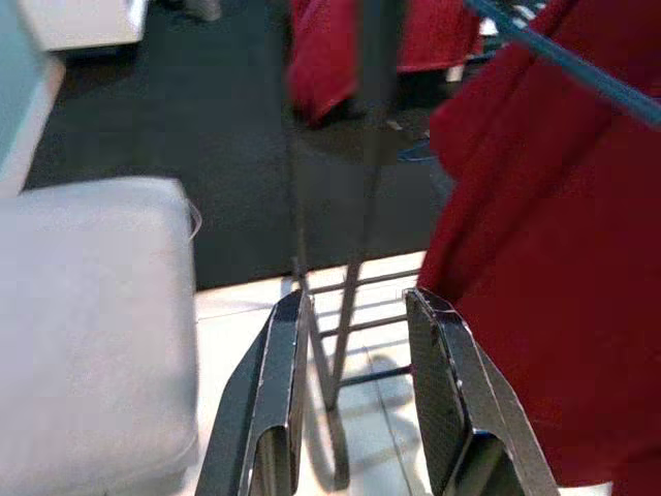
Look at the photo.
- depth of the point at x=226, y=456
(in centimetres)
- Roughly 6.6 cm
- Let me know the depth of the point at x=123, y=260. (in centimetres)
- Roughly 70.7 cm
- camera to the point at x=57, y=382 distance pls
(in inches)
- Roughly 22.1 in
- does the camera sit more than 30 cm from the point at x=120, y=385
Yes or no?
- Yes
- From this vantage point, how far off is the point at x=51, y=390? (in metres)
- Roughly 0.555 m
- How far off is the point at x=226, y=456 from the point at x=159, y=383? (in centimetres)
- Roughly 58.1 cm
